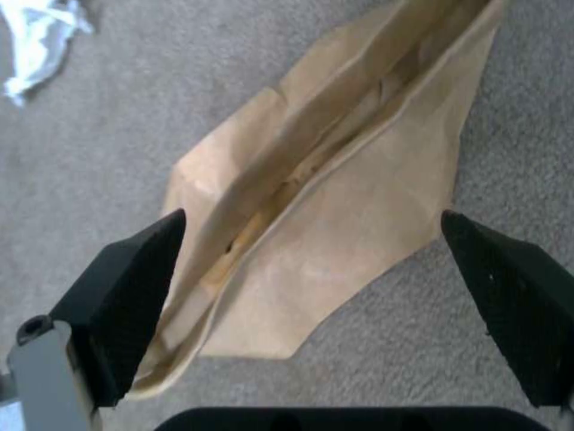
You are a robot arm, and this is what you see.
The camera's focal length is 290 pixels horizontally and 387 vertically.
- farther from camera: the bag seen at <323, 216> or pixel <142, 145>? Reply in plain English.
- Between the bag seen at <323, 216> and pixel <142, 145>, the object deeper in the scene is pixel <142, 145>.
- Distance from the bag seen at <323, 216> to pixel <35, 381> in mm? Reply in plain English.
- Pixel <35, 381> and the bag seen at <323, 216> sit about 115 mm from each other.
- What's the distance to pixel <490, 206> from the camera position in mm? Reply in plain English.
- From the viewpoint of this photo, pixel <490, 206> is 139 mm away.
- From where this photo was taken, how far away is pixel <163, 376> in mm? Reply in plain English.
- The camera's distance to pixel <163, 376> comes out to 153 mm.
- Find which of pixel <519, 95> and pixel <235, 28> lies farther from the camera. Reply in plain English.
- Ranking pixel <519, 95> and pixel <235, 28> by depth, the farther comes out as pixel <235, 28>.
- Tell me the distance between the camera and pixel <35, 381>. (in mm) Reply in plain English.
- The distance from the camera to pixel <35, 381> is 60 mm.
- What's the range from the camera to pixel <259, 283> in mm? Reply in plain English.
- Pixel <259, 283> appears at a camera distance of 159 mm.
